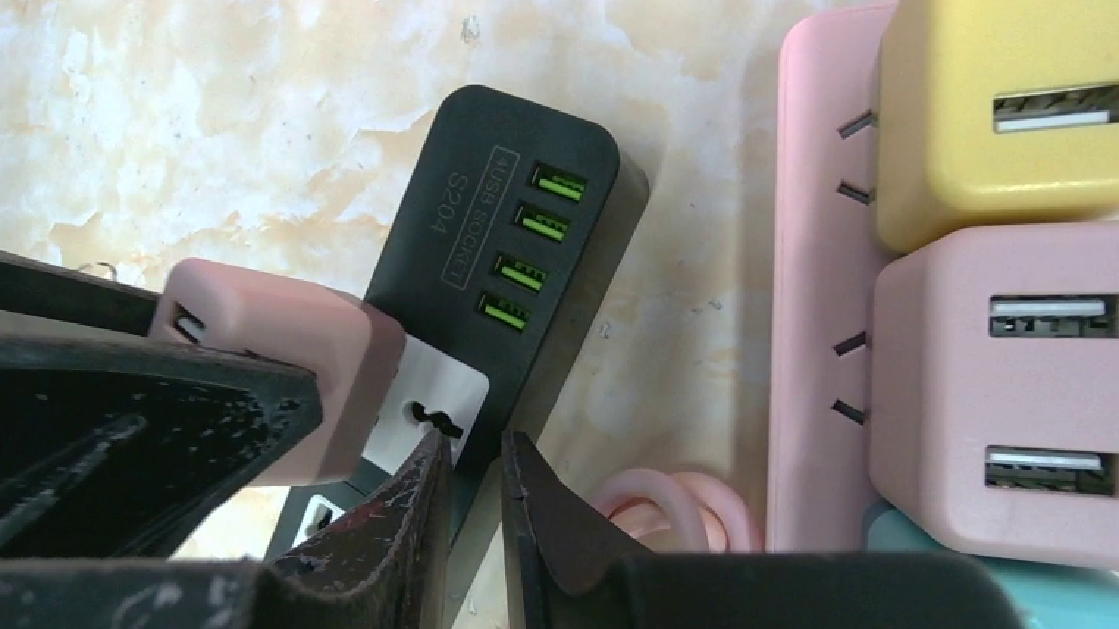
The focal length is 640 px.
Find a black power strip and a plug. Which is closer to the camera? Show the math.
Black power strip: at (524, 200), depth ≈ 14.3 cm
Plug: at (996, 347), depth ≈ 7.5 cm
Comparison: 7.5 < 14.3
Closer to the camera: plug
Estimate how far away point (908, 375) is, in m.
0.087
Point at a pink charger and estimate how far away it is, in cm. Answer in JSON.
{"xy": [238, 310], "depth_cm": 10.8}
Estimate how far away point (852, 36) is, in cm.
12.1
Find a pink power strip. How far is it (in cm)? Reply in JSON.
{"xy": [831, 260], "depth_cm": 12.2}
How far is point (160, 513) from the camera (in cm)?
10.1
